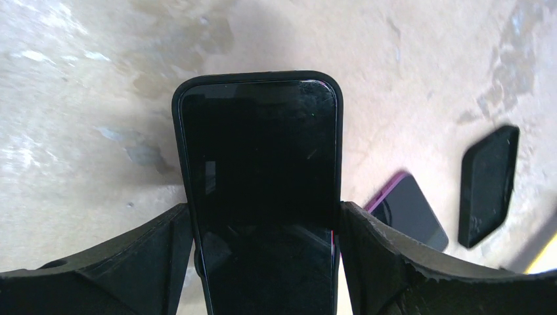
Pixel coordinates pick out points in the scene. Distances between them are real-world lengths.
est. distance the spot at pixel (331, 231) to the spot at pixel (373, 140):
10 centimetres
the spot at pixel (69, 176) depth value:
14 centimetres
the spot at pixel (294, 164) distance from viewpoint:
13 centimetres
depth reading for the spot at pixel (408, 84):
21 centimetres
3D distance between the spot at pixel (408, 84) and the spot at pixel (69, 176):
23 centimetres
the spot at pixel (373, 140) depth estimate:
22 centimetres
